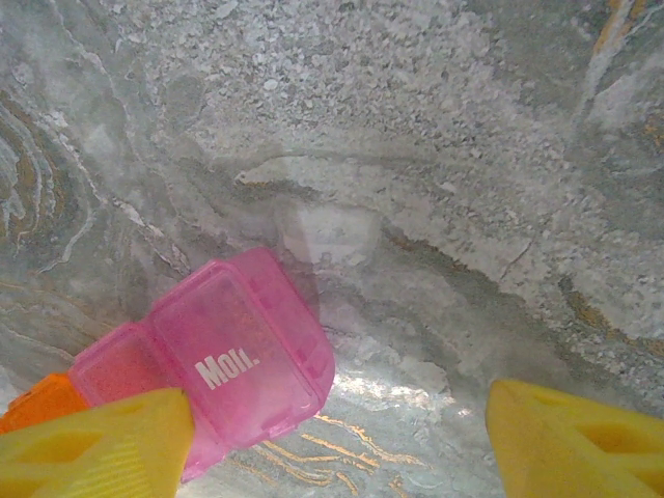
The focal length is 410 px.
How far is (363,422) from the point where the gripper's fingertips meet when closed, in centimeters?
2.1

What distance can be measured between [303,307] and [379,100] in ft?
0.171

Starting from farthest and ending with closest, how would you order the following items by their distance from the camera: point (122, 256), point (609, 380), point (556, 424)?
point (122, 256) > point (609, 380) > point (556, 424)

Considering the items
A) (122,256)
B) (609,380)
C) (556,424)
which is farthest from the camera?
(122,256)

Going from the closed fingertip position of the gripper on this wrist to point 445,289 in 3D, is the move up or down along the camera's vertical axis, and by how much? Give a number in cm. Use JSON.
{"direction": "up", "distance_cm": 2.6}

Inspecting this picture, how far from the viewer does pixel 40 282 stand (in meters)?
0.125

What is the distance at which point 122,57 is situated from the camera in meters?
0.104

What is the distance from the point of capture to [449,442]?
10.5 centimetres

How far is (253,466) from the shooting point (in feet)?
0.395

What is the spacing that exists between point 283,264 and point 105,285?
0.057 m

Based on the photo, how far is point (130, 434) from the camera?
0.069 meters

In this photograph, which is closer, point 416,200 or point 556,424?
point 556,424

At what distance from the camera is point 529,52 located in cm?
8.3

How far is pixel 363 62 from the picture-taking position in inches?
3.58

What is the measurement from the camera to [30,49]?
0.360 feet

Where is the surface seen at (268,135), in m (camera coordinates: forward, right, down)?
(0.099, -0.016, -0.028)

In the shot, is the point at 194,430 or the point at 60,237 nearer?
the point at 194,430

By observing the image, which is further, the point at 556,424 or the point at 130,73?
the point at 130,73

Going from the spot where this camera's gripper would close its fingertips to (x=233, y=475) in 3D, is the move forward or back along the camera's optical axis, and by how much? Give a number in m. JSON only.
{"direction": "forward", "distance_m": 0.030}

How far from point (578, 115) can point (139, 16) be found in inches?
4.16

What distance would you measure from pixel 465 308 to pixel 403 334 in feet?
0.054

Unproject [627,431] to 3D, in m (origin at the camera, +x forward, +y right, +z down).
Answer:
(0.070, 0.051, 0.032)

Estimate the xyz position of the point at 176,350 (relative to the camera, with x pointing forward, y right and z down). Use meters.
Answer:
(0.090, -0.035, 0.022)

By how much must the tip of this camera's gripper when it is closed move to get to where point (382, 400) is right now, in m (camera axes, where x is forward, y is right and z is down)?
(0.013, 0.012, 0.005)

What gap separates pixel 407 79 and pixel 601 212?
0.051m

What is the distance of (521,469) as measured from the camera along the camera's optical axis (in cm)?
7.9
